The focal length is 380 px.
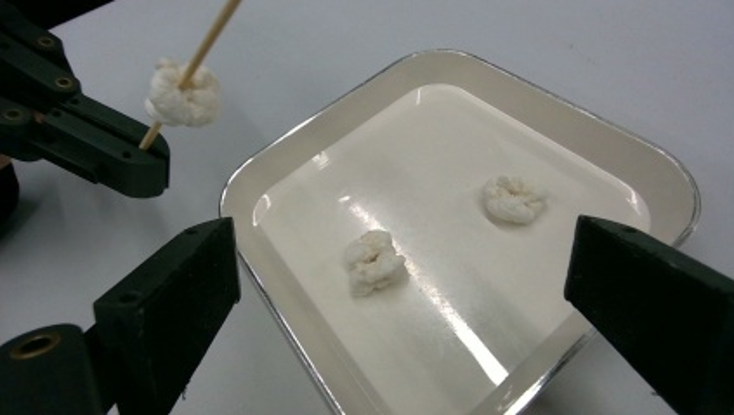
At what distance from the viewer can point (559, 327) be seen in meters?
0.127

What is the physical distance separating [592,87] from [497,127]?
5.6cm

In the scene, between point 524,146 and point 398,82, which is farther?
point 398,82

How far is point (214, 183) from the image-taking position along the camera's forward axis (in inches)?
8.08

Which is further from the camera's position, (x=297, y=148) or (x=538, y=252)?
(x=297, y=148)

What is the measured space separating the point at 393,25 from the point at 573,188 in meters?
0.171

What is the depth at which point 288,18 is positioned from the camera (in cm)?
29.5

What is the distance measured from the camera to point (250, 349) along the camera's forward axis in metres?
0.148

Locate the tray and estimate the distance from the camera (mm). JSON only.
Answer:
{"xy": [609, 141], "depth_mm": 154}

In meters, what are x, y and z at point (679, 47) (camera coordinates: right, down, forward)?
(0.162, -0.083, 0.195)

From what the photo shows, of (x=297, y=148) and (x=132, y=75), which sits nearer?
(x=297, y=148)

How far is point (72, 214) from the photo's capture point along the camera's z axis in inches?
8.35

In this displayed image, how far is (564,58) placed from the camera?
0.207m

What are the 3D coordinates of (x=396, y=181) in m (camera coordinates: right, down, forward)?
(0.014, -0.012, 0.179)

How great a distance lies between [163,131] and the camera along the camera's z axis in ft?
0.792

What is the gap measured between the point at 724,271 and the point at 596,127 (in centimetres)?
6.8

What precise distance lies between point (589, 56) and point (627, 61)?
0.018 metres

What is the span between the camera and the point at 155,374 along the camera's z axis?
0.056 metres
